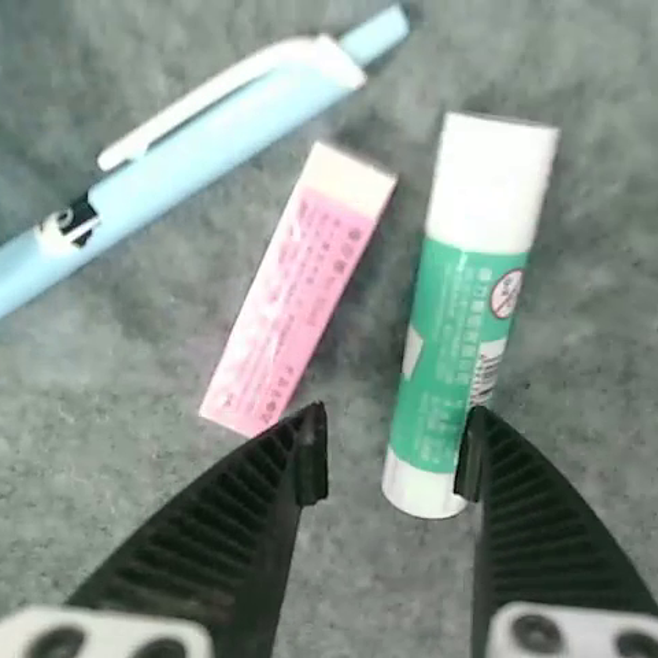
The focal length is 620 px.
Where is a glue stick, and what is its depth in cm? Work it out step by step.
Location: (469, 303)
Opposite edges: (411, 307), (511, 327)
Span in pixels = √((511 - 411)² + (327 - 307)²) = 102 px
Physical span ≈ 2.0 cm
Depth = focal length · physical span / span in pixels = 620 · 2.0 / 102 = 12.2 cm
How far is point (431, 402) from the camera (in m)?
0.125
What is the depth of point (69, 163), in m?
0.119
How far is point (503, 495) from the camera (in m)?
0.101
